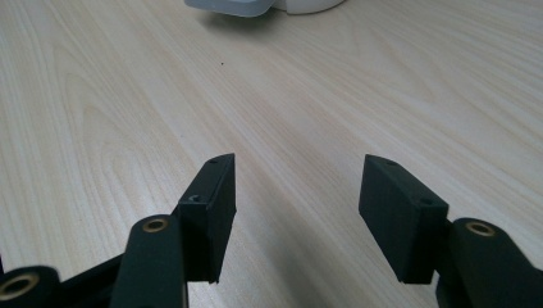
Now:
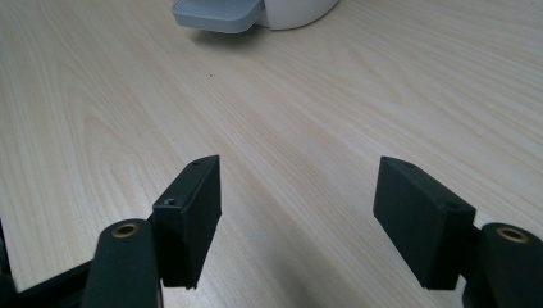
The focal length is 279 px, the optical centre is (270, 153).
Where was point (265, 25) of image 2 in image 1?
[282, 8]
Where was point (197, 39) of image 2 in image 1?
[207, 22]
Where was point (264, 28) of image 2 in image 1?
[281, 12]
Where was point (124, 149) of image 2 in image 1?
[128, 144]
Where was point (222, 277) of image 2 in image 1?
[236, 295]
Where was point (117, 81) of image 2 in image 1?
[119, 67]
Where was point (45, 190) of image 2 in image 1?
[41, 188]
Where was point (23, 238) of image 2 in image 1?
[18, 241]
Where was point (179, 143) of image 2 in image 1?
[188, 139]
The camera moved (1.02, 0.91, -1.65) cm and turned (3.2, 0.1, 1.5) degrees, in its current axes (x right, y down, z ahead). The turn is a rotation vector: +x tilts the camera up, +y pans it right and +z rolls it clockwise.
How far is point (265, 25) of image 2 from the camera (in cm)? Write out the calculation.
In image 1: (282, 8)
Lens distortion: small
With the camera's turn undone = (282, 8) rotated by (-3.2, -0.1, -1.5) degrees = (278, 27)
Disparity in x = 278 − 265 = 13 px
Pixels from centre = 278 − 270 = 8 px
Depth = (focal length × move right − pixels from centre × move ahead) ÷ disparity = (279 × 1.02 − 8 × (-1.65)) ÷ 13 = (284.58 − (-13.2)) ÷ 13 = 297.78 ÷ 13 = 22.9 cm
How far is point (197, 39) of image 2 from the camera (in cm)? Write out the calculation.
In image 1: (207, 22)
Lens distortion: small
With the camera's turn undone = (207, 22) rotated by (-3.2, -0.1, -1.5) degrees = (205, 42)
Disparity in x = 205 − 197 = 8 px, too small to triangulate
Depth by eye ≈ 24.1 cm
